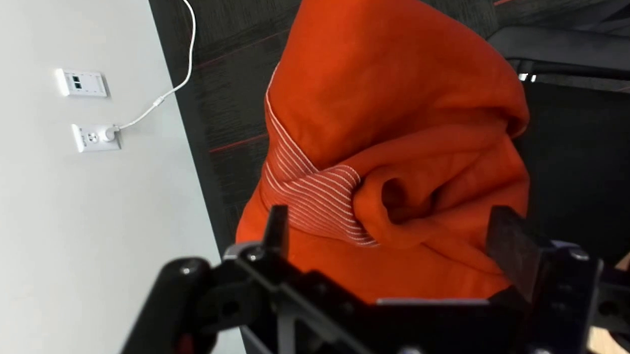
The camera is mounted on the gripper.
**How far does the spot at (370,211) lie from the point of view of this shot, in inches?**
Approximately 8.8 inches

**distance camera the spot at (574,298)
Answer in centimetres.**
Approximately 8.8 centimetres

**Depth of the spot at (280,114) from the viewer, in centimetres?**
Approximately 24.9 centimetres

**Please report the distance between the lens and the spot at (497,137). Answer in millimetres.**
Approximately 432 millimetres

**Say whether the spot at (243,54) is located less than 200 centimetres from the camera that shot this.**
Yes

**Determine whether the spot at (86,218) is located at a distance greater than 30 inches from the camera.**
Yes

